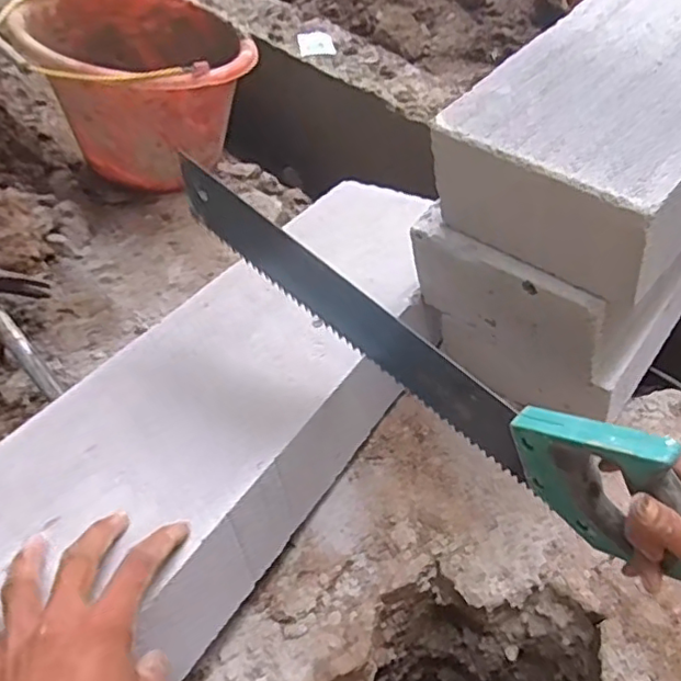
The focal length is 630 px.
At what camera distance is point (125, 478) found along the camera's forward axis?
51.4cm

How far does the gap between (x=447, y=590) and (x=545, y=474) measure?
8.42 inches

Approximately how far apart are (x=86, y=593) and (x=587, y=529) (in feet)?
1.05

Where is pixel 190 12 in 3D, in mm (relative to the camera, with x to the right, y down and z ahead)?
(-204, -479, 1073)

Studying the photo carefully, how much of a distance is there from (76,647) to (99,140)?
2.564 feet

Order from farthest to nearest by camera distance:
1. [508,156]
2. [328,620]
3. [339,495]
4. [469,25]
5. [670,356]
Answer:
1. [469,25]
2. [670,356]
3. [339,495]
4. [328,620]
5. [508,156]

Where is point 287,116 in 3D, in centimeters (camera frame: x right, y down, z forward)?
(-8.1, -41.3, 129.7)

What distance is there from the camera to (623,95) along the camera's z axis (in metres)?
0.49

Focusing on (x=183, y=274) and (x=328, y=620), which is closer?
(x=328, y=620)

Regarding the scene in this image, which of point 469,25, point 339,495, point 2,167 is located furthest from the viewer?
point 469,25

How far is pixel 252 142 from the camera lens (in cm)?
139.7

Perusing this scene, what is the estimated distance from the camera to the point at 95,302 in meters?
0.83

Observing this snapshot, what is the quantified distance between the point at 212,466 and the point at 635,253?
35.4cm

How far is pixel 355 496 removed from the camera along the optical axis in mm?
603

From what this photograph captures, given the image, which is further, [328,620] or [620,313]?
[328,620]

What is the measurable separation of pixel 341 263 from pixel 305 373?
0.579ft

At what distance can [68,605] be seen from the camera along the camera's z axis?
39.0 cm

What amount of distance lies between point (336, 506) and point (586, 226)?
1.103ft

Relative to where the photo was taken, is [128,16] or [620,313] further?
[128,16]

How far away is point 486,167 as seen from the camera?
1.634ft

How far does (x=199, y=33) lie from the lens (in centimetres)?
108.9

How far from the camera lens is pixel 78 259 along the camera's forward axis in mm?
901

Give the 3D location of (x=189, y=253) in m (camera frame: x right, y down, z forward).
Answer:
(-0.184, -0.106, 0.909)
